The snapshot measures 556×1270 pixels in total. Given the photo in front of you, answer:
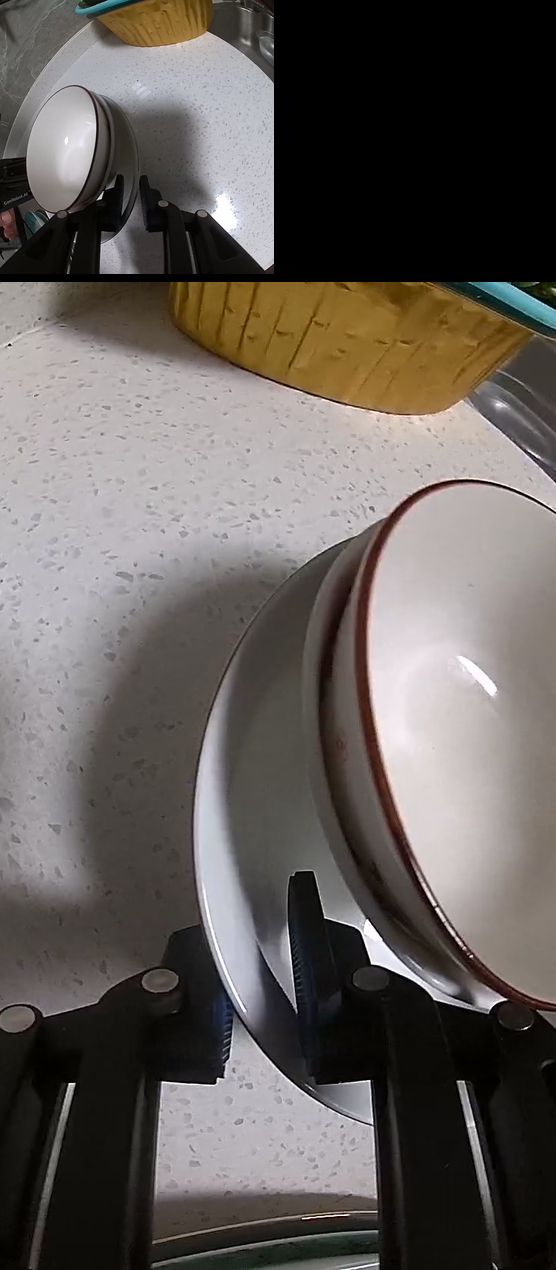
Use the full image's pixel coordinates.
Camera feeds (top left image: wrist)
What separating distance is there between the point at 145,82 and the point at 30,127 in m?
0.439

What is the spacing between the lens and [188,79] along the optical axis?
0.155 metres

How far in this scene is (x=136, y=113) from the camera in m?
0.176

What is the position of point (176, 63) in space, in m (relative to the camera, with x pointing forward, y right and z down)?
(0.167, 0.061, -0.111)

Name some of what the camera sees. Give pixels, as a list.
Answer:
- sink [257,27]

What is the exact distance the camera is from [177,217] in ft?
0.202

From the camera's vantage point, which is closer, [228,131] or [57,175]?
[228,131]

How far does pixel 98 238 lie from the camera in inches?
1.95

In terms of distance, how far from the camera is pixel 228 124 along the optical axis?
0.402 ft

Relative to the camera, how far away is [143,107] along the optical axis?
0.173 meters

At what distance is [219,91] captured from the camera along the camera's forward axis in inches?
5.27

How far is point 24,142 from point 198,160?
54.2 centimetres

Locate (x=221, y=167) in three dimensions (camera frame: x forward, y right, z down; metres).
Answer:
(0.116, 0.092, 0.031)

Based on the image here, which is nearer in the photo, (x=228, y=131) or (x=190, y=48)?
(x=228, y=131)

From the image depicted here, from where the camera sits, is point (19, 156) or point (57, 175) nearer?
point (57, 175)

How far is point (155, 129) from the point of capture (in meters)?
0.159

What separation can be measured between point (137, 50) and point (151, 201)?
0.805ft

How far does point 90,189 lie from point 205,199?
117 mm
